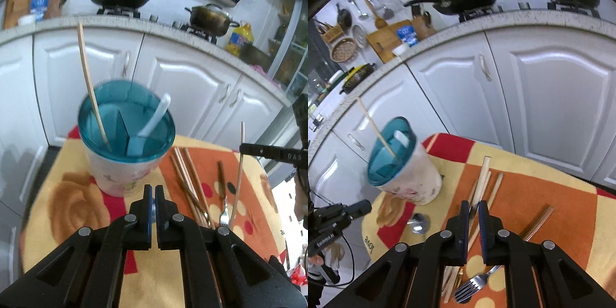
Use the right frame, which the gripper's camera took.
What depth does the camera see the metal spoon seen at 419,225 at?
~9.4 inches
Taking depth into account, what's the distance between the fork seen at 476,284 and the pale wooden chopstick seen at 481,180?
~6.6 inches
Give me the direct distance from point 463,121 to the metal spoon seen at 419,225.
~25.2 inches
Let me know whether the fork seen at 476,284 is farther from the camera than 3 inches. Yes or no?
Yes
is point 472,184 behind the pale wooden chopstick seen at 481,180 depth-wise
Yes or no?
Yes
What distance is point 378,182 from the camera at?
~7.9 inches
